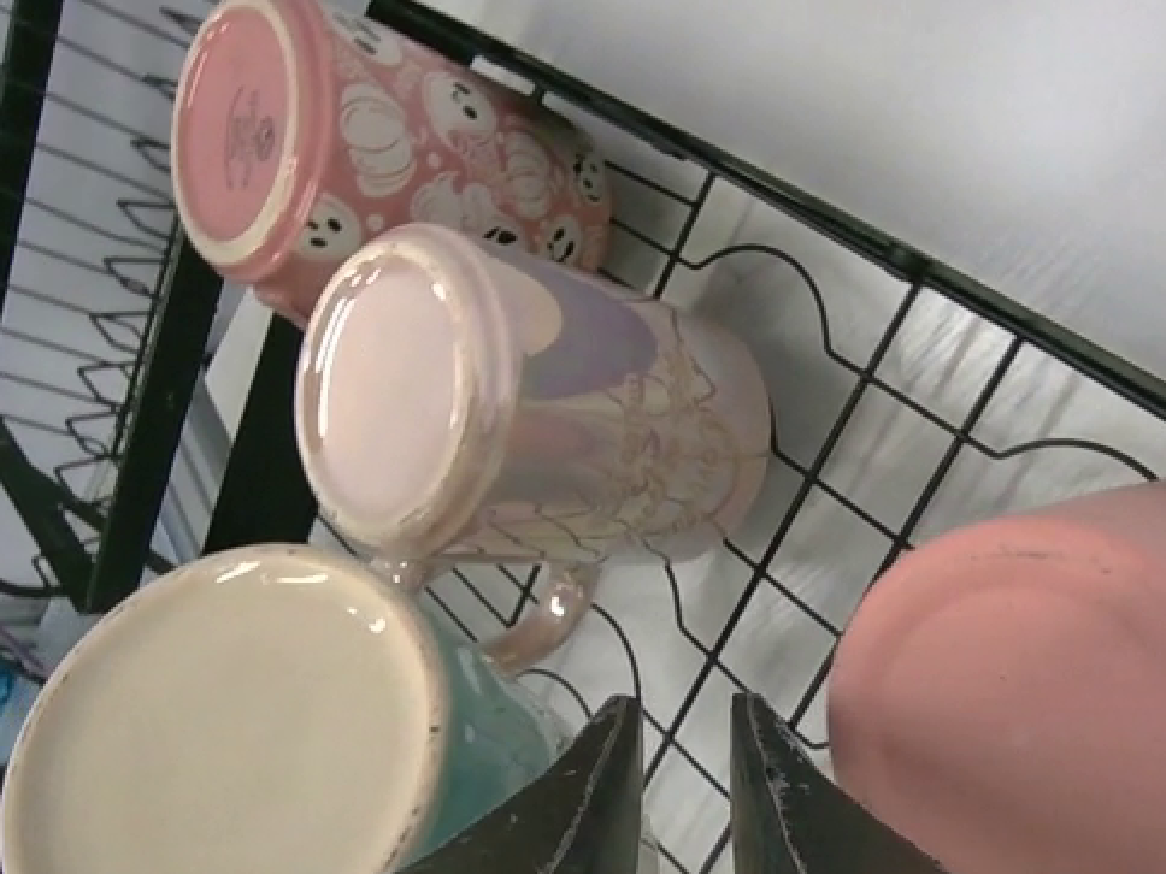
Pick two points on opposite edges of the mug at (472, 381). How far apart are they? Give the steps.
True size: about 13.3 cm
Endpoints: (340, 273), (686, 557)
Apparent size = sqrt((686 - 340)^2 + (557 - 273)^2) = 448 px
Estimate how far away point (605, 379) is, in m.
0.242
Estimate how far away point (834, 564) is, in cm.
29.6
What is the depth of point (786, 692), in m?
0.307
